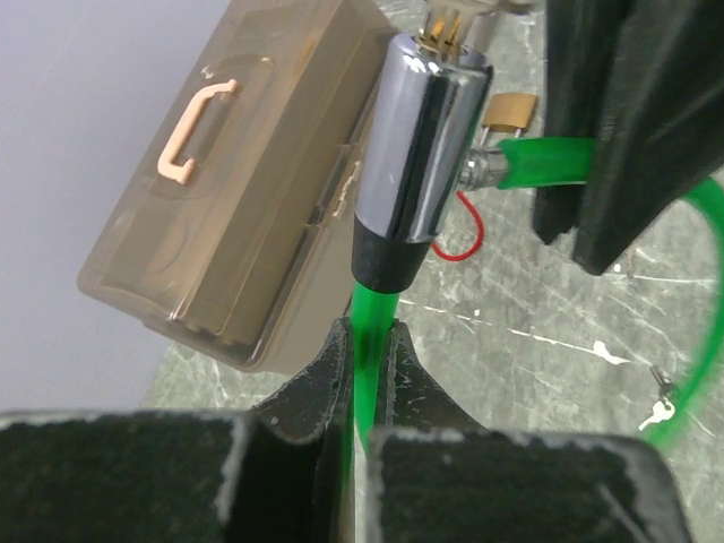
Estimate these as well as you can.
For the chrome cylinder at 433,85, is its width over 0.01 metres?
Yes.

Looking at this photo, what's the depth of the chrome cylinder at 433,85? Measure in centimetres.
9.2 centimetres.

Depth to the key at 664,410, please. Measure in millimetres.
399 millimetres.

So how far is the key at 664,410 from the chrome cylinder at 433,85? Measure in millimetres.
402 millimetres.

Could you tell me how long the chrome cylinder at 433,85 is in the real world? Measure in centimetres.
4.0 centimetres.

